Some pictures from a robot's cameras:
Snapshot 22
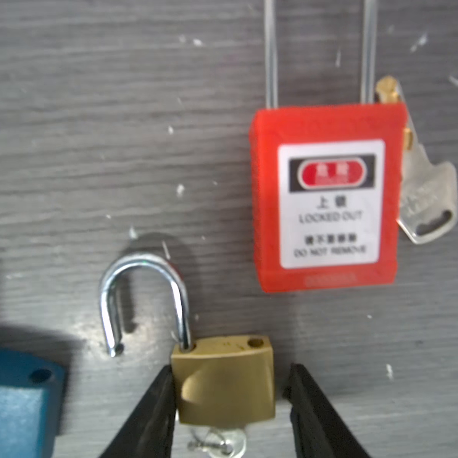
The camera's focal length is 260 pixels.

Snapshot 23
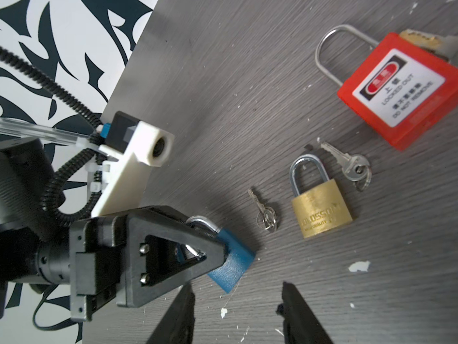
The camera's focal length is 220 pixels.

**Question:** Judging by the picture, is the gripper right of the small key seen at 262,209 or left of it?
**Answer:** Left.

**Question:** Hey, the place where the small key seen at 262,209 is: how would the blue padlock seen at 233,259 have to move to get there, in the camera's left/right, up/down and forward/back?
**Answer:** Right: 0.023 m; up: 0.035 m; forward: 0.014 m.

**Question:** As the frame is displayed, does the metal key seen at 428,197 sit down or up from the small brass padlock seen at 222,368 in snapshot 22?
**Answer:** Up.

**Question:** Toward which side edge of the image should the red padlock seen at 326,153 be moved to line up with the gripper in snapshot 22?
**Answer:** Left.

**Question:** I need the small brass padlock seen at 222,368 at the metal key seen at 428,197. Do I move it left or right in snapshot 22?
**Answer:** Right.

